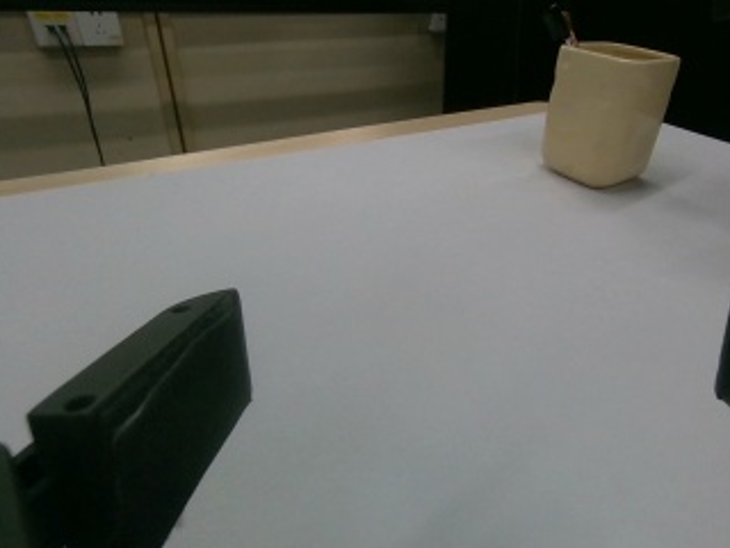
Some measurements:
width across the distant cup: 9.8 cm
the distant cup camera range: 40.5 cm
